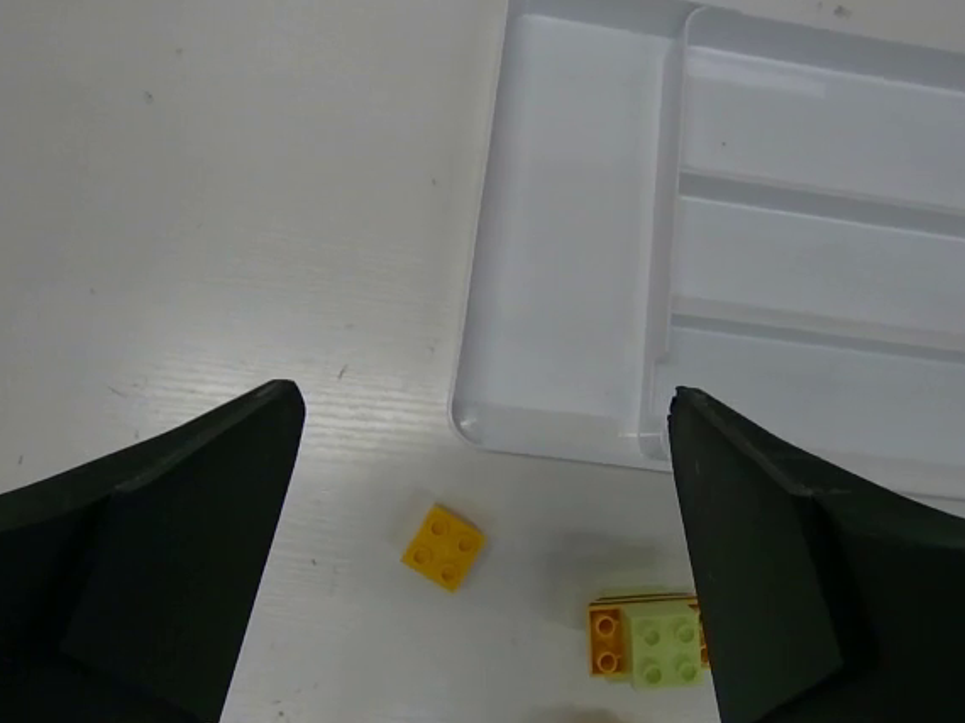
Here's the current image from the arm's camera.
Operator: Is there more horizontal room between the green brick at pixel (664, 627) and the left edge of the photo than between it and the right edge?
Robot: yes
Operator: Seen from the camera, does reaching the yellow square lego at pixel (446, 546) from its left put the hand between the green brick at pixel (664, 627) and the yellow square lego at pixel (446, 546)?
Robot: no
